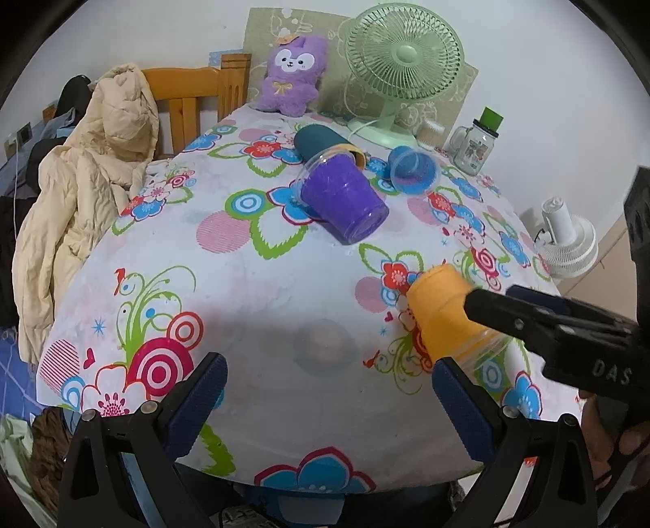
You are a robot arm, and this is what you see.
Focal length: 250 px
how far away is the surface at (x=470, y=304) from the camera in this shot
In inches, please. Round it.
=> That's 5 inches.
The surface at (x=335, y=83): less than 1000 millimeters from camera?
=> Yes.
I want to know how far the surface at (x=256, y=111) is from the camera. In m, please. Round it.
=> 0.47 meters from the camera.
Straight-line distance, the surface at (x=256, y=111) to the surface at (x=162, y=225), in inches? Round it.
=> About 17 inches, straight-line.
